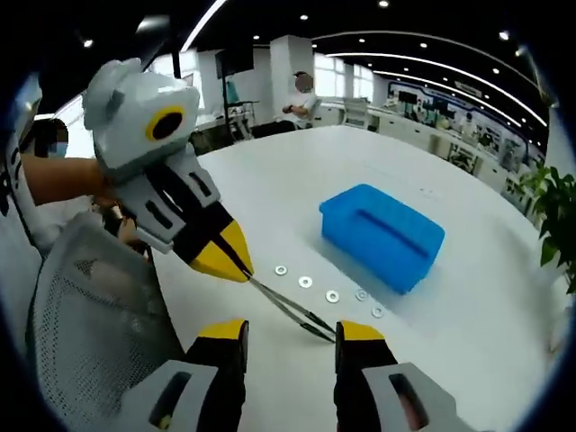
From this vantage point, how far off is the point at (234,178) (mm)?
It's roughly 457 mm from the lens.
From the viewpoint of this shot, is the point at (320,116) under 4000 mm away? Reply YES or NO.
YES.
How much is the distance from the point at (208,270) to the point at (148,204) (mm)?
It comes to 65 mm.
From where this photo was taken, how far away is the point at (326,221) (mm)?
That's 268 mm.
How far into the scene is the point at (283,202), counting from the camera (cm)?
Somewhere near 37 cm.
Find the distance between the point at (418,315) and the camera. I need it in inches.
I'd say 7 in.
